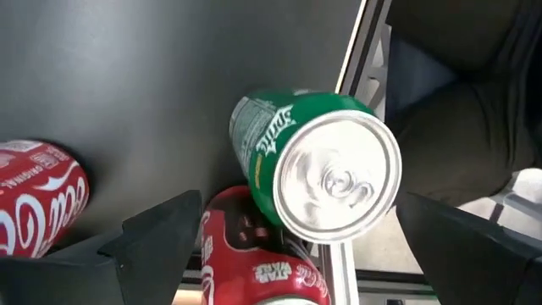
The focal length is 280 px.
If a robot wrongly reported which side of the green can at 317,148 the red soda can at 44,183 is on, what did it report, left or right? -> Right.
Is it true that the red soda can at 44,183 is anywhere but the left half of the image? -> No.
